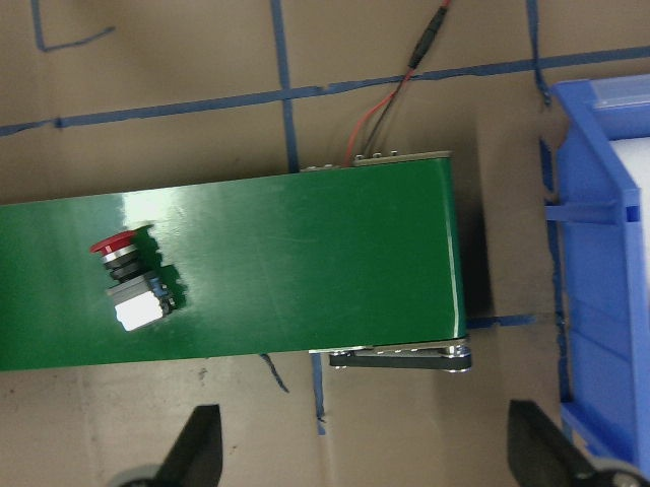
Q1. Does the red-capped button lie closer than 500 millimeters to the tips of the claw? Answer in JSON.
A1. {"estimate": true}

